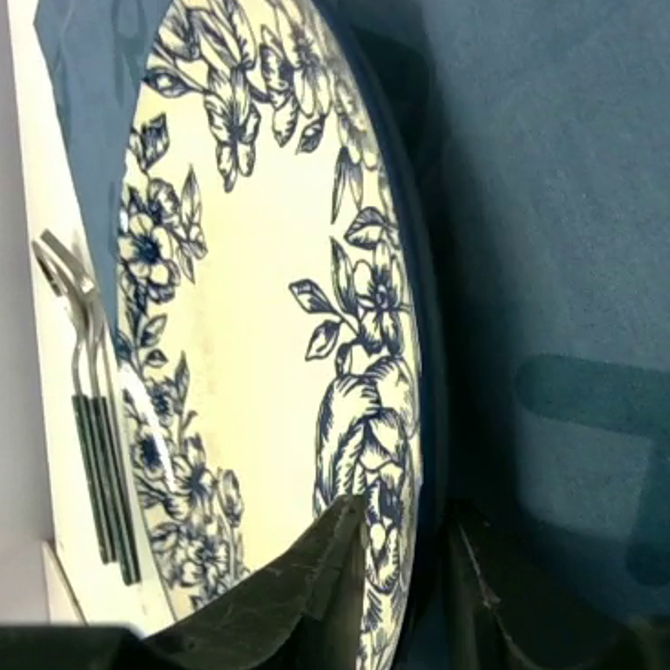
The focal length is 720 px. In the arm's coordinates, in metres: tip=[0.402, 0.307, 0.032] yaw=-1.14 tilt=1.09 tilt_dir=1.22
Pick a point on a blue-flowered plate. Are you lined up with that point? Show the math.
Blue-flowered plate: at (267, 342)
Where the gripper would land, going straight down: (470, 491)
Gap right in the image ≈ -0.085 m
Gap up in the image ≈ 0.028 m
Image right, in the arm's axes = (cos(yaw), sin(yaw)) = (cos(-1.14), sin(-1.14)) = (0.418, -0.909)
Image up, in the arm's axes = (-sin(yaw), cos(yaw)) = (0.909, 0.418)
Move = gap right · image right + gap up · image up = -0.085 · (0.418, -0.909) + 0.028 · (0.909, 0.418) = (-0.010, 0.089) m
Target = tip + move = (0.402, 0.307) + (-0.010, 0.089) = (0.392, 0.396) m
Length of the move = √((-0.010)² + 0.089²) = 0.090 m
Lined up (within 0.02 m)? 0.090 ≥ 0.02, so no
